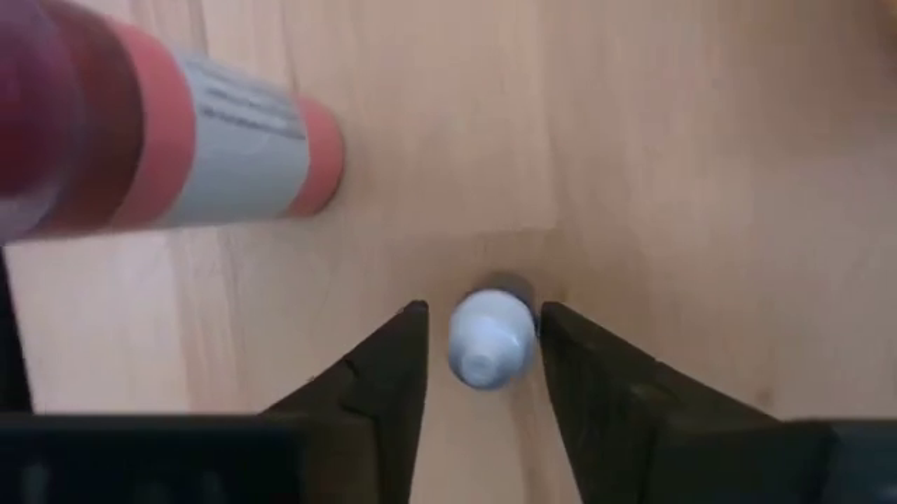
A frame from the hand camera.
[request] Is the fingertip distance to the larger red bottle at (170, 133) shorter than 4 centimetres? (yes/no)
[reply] No
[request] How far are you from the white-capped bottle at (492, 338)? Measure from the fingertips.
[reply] ~0.023 metres
